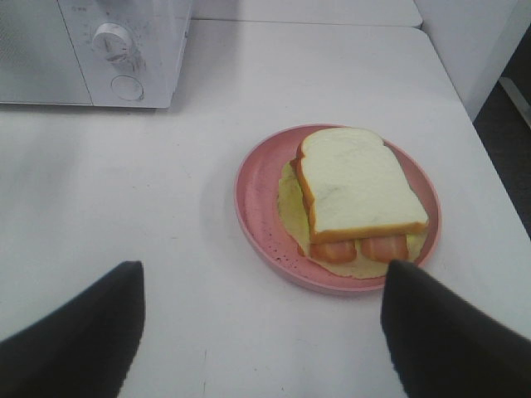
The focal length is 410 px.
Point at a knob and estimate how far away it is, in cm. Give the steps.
Pixel: (113, 43)
Endpoints: (100, 54), (125, 29)
Apparent size = sqrt((125 - 100)**2 + (54 - 29)**2) = 35 px
True size ~ 3.7 cm
Distance = focal length * true size / apparent size = 410 * 3.7 / 35 = 43.3 cm
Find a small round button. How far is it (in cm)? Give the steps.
Pixel: (126, 87)
Endpoints: (111, 87), (142, 87)
Apparent size = 142 - 111 = 31 px
True size ~ 3.5 cm
Distance = focal length * true size / apparent size = 410 * 3.5 / 31 = 46.3 cm
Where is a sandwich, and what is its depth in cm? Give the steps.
Pixel: (353, 215)
Endpoints: (291, 236), (404, 174)
Apparent size = sqrt((404 - 291)**2 + (236 - 174)**2) = 129 px
True size ~ 12.8 cm
Distance = focal length * true size / apparent size = 410 * 12.8 / 129 = 40.7 cm
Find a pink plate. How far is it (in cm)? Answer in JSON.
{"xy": [259, 173], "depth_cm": 45.5}
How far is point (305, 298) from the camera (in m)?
0.378
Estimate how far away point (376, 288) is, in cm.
36.6
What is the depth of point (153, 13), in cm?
41.9
